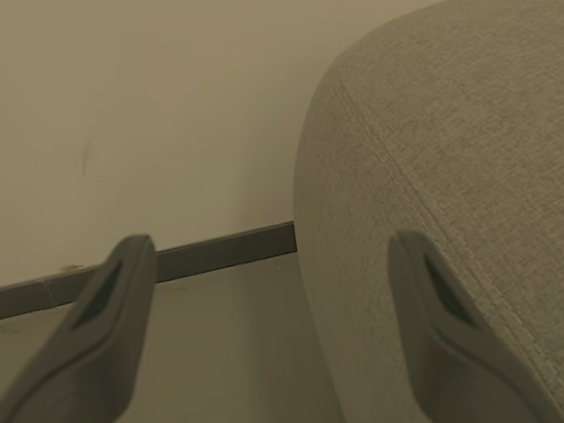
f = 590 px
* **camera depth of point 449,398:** 86 mm.
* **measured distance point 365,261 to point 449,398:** 220 mm.
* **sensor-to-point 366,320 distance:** 300 mm.
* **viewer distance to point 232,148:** 693 mm.
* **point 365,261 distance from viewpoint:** 305 mm.
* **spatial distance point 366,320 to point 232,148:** 426 mm.
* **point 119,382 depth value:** 90 mm.
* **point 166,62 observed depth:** 622 mm.
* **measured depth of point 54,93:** 617 mm.
